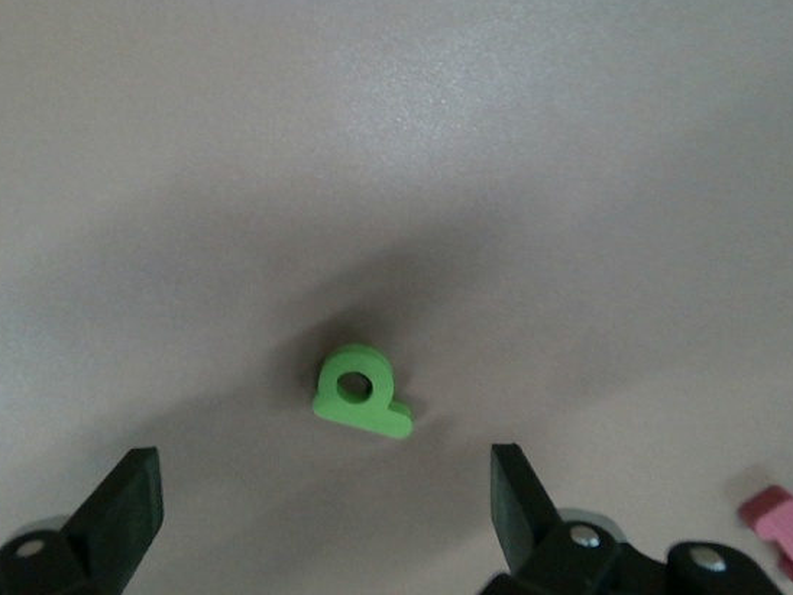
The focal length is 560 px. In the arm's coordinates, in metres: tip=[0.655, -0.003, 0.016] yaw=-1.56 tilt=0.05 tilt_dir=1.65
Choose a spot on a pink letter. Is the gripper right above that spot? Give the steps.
Pink letter: at (785, 529)
Where the gripper would land: (333, 421)
Offset right in the image ≈ 0.148 m
Offset up in the image ≈ -0.036 m
Image right, in the arm's axes = (cos(yaw), sin(yaw)) = (cos(-1.56), sin(-1.56)) = (0.011, -1.000)
Image up, in the arm's axes = (-sin(yaw), cos(yaw)) = (1.000, 0.011)
Move = offset right × image right + offset up × image up = 0.148 × (0.011, -1.000) + (-0.036) × (1.000, 0.011) = (-0.034, -0.148) m
Target = tip + move = (0.655, -0.003) + (-0.034, -0.148) = (0.621, -0.151) m
Distance to move = √((-0.034)² + (-0.148)²) = 0.152 m
Lined up (within 0.02 m)? 0.152 ≥ 0.02, so no
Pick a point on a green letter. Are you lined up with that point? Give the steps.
Green letter: at (361, 393)
Where the gripper would land: (333, 421)
Offset right in the image ≈ 0.009 m
Offset up in the image ≈ 0.010 m
Image right, in the arm's axes = (cos(yaw), sin(yaw)) = (cos(-1.56), sin(-1.56)) = (0.011, -1.000)
Image up, in the arm's axes = (-sin(yaw), cos(yaw)) = (1.000, 0.011)
Move = offset right × image right + offset up × image up = 0.009 × (0.011, -1.000) + 0.010 × (1.000, 0.011) = (0.010, -0.009) m
Target = tip + move = (0.655, -0.003) + (0.010, -0.009) = (0.665, -0.012) m
Distance to move = √(0.010² + (-0.009)²) = 0.013 m
Lined up (within 0.02 m)? 0.013 < 0.02, so yes
